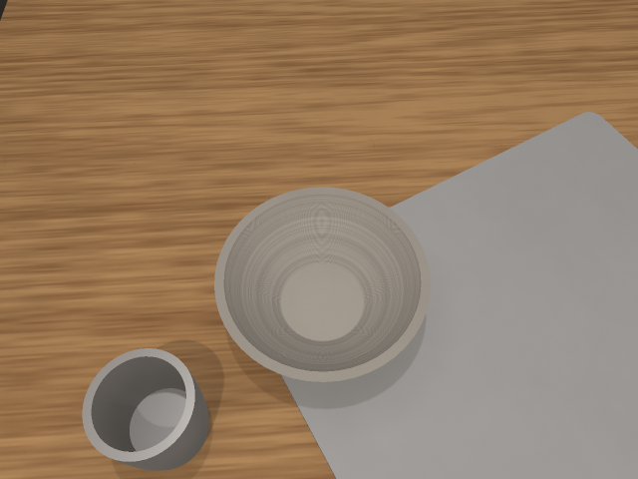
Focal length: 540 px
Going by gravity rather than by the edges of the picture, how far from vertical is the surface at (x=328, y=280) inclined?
90 degrees.
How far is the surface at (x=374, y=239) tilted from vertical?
39 degrees.
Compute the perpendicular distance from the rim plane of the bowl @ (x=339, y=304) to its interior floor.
3.4 centimetres.
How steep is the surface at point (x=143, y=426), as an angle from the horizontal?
0 degrees.
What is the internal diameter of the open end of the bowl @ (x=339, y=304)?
10.3 centimetres.
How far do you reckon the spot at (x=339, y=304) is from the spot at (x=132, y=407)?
12.3 centimetres.
